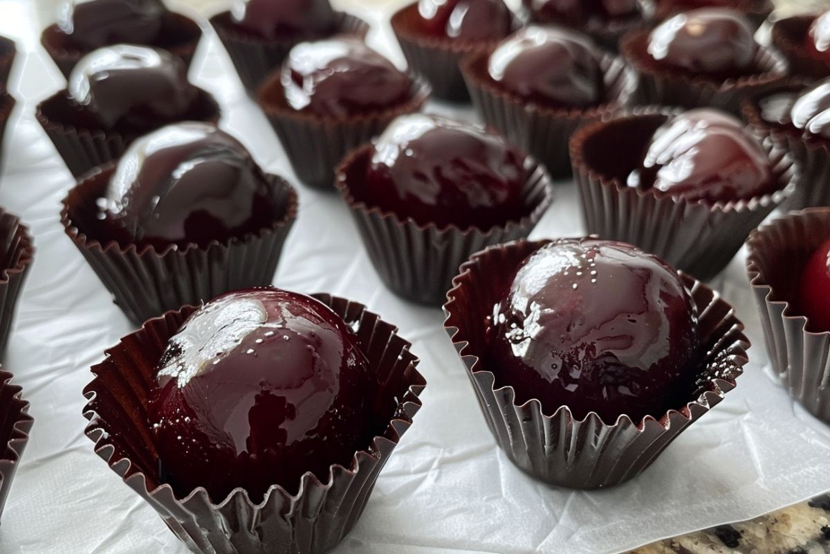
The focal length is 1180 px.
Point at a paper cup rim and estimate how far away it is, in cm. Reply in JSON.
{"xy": [272, 489], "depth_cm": 13.3}
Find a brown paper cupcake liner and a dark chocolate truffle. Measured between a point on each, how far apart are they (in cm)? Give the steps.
Brown paper cupcake liner: at (561, 430), depth ~ 14.7 cm
Dark chocolate truffle: at (261, 395), depth ~ 13.7 cm
Offset in the image plane ~ 3.6 cm
Depth offset = 14.7 - 13.7 = 1.0 cm
Total distance = sqrt(offset in the image plane**2 + depth offset**2) = sqrt(3.6**2 + 1.0**2) = 3.7 cm
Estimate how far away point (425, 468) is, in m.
0.162
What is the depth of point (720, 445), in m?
0.165
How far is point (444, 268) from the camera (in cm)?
18.9
